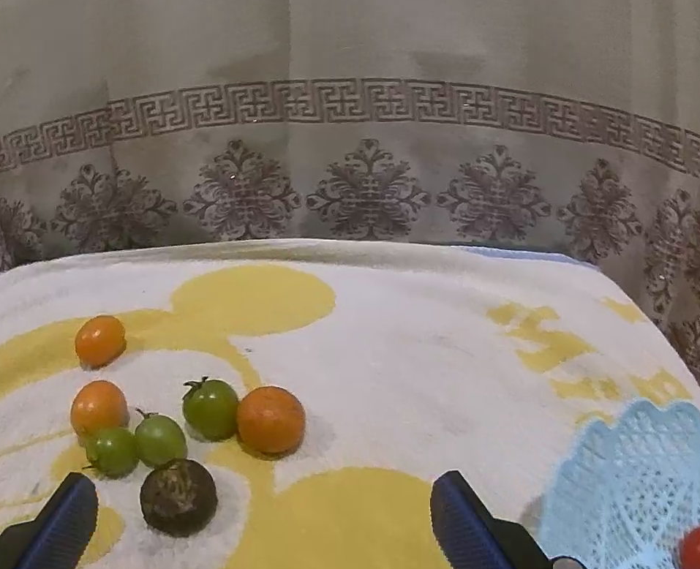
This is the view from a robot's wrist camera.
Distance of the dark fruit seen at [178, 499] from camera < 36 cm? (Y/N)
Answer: Y
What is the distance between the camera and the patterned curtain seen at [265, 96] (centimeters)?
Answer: around 47.5 cm
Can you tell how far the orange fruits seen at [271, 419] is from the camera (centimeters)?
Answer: around 23.1 cm
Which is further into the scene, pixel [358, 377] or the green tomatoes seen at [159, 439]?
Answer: pixel [358, 377]
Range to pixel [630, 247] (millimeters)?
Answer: around 525 mm
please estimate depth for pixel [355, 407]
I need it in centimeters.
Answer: around 27.3 cm
